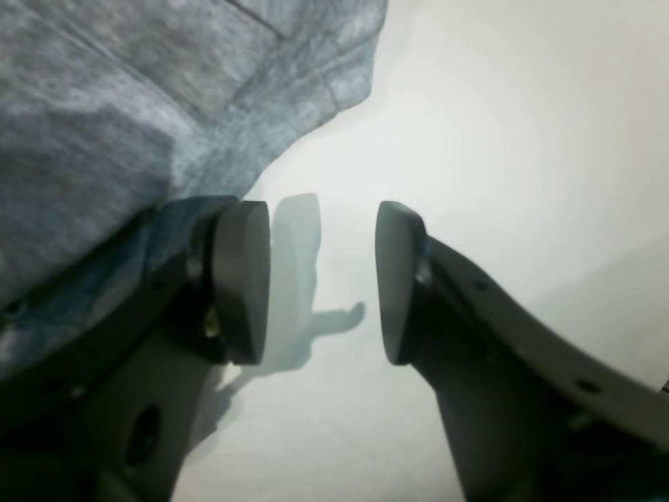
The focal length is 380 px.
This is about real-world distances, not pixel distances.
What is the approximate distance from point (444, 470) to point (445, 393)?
0.736 ft

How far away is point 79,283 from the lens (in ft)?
0.411

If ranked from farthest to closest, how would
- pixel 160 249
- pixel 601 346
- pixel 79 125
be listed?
pixel 601 346 → pixel 160 249 → pixel 79 125

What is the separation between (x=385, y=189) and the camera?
0.514 ft

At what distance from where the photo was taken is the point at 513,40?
0.151 meters

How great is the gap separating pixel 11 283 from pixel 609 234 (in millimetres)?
278

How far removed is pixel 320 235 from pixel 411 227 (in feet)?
0.237

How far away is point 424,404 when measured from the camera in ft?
0.732

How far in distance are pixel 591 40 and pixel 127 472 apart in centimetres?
22.1

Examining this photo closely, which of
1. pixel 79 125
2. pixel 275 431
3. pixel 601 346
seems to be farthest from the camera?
pixel 601 346

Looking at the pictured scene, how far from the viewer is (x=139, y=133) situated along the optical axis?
9.8 cm

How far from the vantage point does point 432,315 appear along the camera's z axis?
81 mm

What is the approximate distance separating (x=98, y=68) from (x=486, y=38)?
13.4 cm

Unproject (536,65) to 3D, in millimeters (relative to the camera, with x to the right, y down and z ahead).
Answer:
(86, -79, 160)

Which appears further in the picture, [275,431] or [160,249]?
[275,431]

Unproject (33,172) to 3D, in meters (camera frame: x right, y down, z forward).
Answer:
(-0.072, -0.019, 0.093)

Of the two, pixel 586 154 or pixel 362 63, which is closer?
pixel 362 63

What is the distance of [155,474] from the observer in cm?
7.2

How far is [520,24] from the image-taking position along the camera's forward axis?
15.0 cm

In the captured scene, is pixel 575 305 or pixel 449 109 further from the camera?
pixel 575 305

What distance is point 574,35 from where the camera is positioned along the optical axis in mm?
161

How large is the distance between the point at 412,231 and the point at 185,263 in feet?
0.171

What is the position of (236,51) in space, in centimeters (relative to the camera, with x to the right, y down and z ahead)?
(-2.5, -5.1, 9.8)
